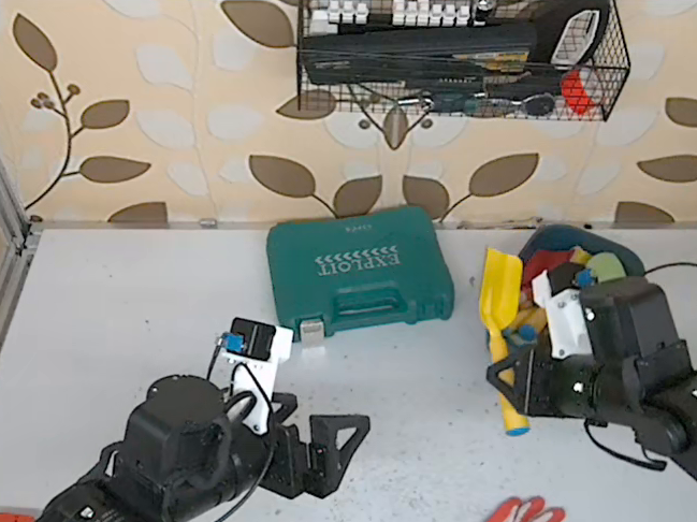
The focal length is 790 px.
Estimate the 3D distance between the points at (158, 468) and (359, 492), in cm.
43.9
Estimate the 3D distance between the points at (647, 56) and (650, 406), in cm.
60.5
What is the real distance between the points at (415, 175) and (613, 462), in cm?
60.8
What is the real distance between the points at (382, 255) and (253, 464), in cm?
53.2
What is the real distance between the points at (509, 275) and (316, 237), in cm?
37.1
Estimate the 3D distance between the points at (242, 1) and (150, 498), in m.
0.66
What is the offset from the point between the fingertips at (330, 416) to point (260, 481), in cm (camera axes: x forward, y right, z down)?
-8.8, -5.7, 4.2
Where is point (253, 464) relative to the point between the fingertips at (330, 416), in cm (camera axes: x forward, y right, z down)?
-10.1, -6.1, 2.5
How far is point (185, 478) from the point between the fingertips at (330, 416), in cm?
19.8
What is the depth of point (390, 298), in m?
1.10
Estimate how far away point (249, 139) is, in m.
1.14
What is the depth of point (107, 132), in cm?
113.7
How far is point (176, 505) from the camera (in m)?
0.59
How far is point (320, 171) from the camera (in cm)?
118.4
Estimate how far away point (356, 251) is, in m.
1.13
